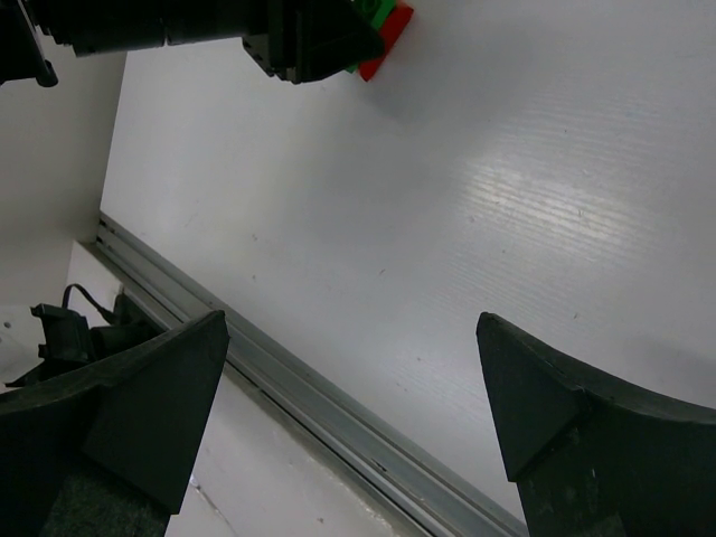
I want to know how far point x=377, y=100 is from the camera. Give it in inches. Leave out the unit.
14
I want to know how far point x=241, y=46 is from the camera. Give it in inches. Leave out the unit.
19
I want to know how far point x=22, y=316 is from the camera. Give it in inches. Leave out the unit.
17
